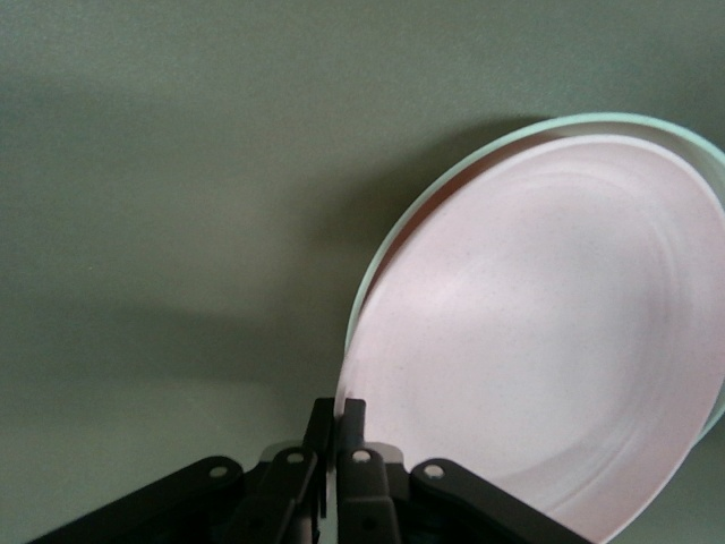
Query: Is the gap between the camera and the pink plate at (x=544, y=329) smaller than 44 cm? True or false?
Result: True.
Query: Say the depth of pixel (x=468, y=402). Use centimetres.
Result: Its depth is about 18.9 cm.
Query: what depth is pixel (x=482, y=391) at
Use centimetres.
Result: Depth: 19.0 cm.
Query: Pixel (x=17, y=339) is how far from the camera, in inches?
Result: Around 6.9 in.
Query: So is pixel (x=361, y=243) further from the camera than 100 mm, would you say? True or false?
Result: True.
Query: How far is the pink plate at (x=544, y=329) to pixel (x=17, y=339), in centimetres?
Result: About 21.8 cm.
